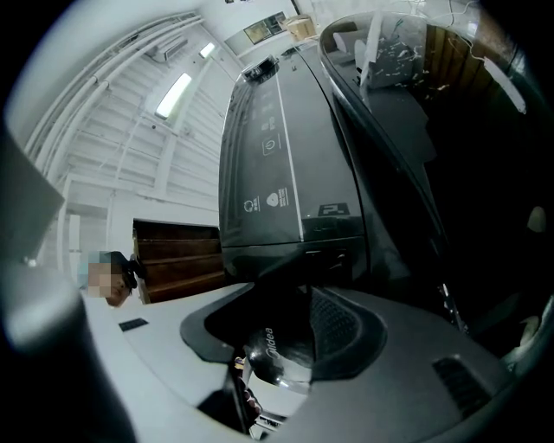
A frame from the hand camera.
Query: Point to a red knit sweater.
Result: I don't see the red knit sweater anywhere in the frame.
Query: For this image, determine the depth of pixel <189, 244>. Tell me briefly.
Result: The camera is separated from pixel <189, 244> by 1.47m.
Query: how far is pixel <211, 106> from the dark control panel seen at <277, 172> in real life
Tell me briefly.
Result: The dark control panel seen at <277, 172> and pixel <211, 106> sit about 3.63m from each other.
